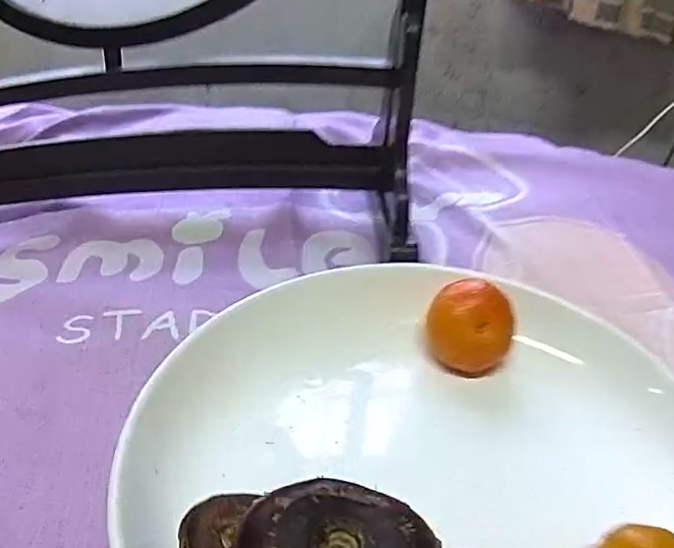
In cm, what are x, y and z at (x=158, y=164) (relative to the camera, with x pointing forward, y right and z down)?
(37.3, -11.2, -7.3)

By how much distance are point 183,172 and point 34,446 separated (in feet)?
0.655

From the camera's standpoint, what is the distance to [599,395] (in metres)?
0.272

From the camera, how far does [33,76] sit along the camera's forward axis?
33.4 centimetres

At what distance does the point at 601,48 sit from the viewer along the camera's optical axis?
946 millimetres

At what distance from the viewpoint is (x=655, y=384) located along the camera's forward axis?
0.855 ft

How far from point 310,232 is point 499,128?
77.4cm

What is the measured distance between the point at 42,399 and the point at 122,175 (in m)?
0.169

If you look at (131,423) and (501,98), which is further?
(501,98)

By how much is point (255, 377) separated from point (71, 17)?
247 millimetres

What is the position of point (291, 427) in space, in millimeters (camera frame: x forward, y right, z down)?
(249, -19, 64)

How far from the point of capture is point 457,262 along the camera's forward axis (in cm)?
36.7

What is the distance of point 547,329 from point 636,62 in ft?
2.924

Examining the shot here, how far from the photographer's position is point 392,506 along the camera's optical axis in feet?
0.372

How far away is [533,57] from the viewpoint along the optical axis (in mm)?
966

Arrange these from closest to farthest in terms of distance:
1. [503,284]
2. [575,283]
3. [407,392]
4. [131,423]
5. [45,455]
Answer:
1. [131,423]
2. [45,455]
3. [407,392]
4. [503,284]
5. [575,283]

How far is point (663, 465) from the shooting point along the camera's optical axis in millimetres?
239

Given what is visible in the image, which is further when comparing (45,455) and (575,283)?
(575,283)

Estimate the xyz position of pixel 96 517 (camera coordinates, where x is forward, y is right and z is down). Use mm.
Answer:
(209, -95, 91)

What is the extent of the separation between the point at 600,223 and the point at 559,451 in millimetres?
217

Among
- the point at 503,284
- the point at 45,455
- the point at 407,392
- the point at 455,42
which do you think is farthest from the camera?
the point at 455,42

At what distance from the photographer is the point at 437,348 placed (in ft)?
0.920

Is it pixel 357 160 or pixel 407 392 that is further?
pixel 357 160
